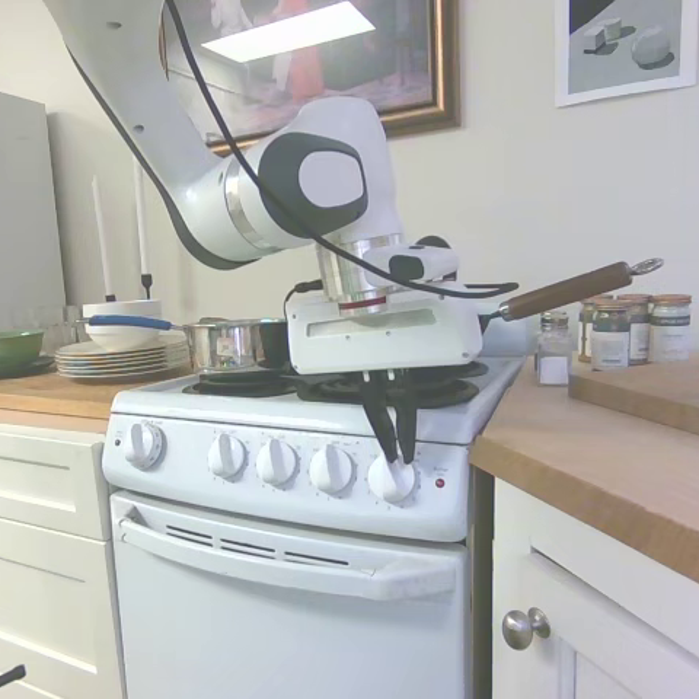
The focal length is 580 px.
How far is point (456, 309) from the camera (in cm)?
49.5
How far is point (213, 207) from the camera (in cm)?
49.4
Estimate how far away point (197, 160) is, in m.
0.53
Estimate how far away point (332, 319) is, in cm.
58.0
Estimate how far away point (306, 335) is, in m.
0.60
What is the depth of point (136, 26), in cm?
42.6
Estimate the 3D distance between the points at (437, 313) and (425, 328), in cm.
1.8
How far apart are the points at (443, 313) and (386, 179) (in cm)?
13.1
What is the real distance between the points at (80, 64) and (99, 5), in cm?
7.9
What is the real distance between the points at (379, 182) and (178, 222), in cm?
18.7
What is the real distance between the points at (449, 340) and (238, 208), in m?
0.21
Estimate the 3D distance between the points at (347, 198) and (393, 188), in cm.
8.3
